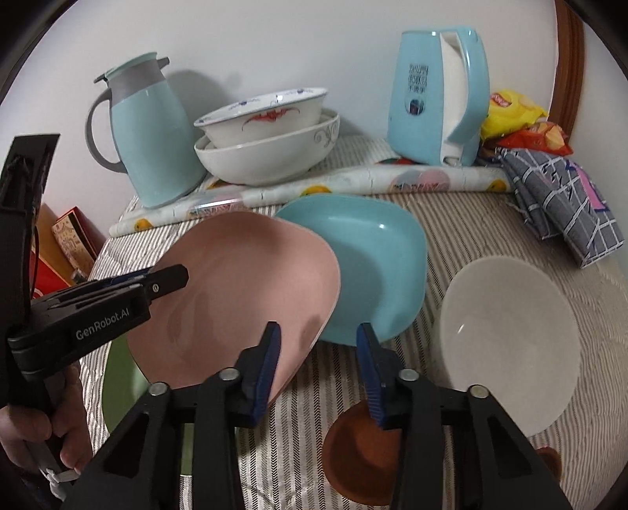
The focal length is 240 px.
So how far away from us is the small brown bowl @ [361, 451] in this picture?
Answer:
0.120 m
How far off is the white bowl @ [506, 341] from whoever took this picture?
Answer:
0.153 m
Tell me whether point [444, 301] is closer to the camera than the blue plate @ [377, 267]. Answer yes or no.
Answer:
yes
